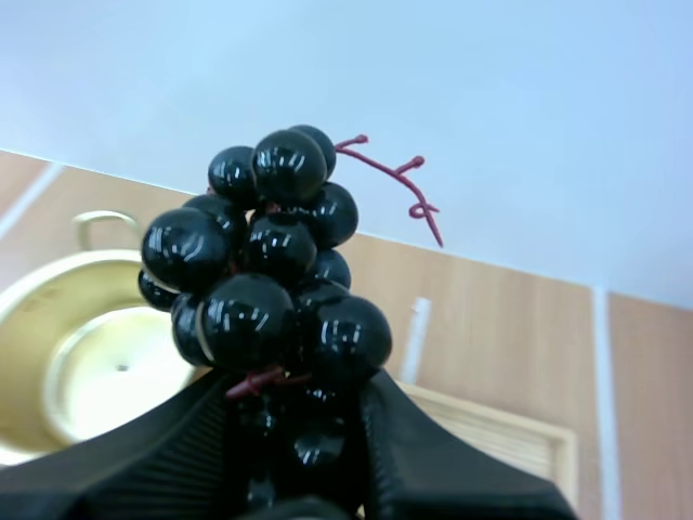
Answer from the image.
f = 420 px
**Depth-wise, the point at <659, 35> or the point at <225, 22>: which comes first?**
the point at <659, 35>

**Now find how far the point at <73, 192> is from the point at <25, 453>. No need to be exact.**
About 0.31 m.

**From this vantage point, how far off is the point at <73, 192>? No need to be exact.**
About 0.47 m.

